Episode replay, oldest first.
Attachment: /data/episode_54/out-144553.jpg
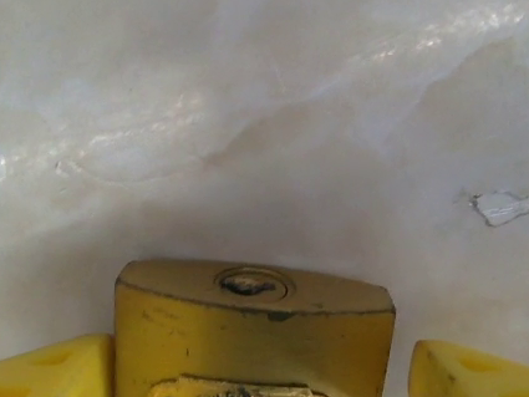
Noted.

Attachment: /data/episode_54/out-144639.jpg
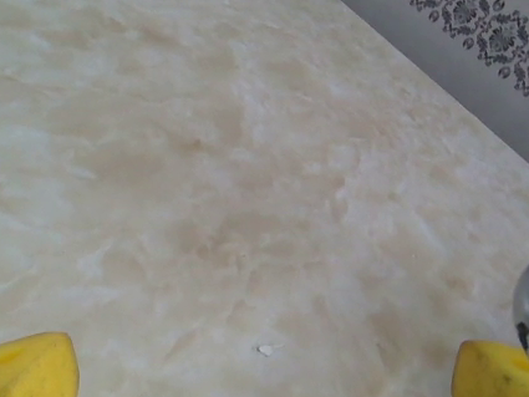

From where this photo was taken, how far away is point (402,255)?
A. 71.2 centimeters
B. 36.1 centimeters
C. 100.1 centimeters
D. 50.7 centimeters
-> B.
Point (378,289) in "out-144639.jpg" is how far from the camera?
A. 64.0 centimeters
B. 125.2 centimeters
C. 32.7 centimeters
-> C.
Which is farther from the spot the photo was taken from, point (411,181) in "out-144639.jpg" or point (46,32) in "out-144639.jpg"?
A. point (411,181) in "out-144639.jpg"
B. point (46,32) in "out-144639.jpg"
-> A.
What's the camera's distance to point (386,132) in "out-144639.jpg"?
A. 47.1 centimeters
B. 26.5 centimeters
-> A.
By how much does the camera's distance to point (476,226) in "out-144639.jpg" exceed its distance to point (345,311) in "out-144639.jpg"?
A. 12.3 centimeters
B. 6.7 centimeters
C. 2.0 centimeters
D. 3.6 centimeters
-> A.
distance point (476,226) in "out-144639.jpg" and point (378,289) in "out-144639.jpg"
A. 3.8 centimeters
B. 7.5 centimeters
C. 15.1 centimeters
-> C.
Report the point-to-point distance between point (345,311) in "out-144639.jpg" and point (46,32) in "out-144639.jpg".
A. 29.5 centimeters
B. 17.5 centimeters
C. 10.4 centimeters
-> A.
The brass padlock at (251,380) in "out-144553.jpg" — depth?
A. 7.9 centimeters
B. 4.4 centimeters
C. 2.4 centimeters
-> A.
